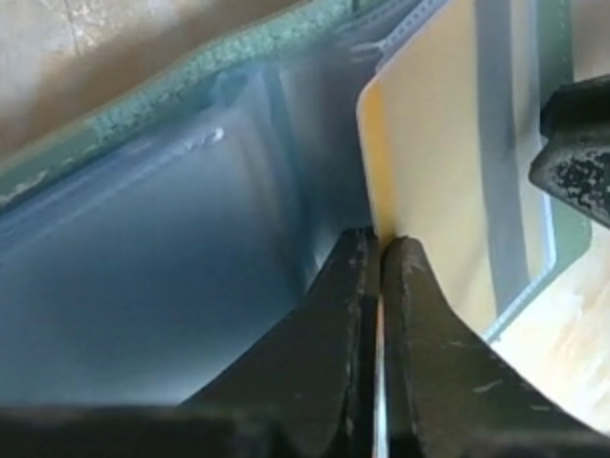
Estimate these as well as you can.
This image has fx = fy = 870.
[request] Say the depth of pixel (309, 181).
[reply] About 5.8 inches from the camera.
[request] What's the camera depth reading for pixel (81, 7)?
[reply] 4.6 inches.
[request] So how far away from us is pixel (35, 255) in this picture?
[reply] Somewhere near 4.8 inches.
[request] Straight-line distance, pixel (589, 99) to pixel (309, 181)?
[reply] Straight line: 2.5 inches.
